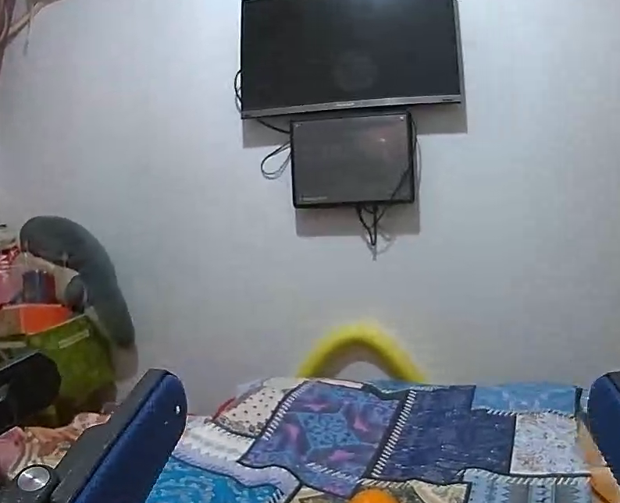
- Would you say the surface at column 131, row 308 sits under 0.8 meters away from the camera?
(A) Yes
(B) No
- (B)
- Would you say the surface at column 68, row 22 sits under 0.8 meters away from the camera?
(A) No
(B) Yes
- (A)
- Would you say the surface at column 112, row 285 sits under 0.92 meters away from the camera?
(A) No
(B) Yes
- (A)
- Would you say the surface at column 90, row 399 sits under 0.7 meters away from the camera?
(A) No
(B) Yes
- (A)
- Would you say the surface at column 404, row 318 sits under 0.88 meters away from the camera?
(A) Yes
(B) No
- (B)
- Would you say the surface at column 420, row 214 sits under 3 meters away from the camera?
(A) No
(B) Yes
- (B)
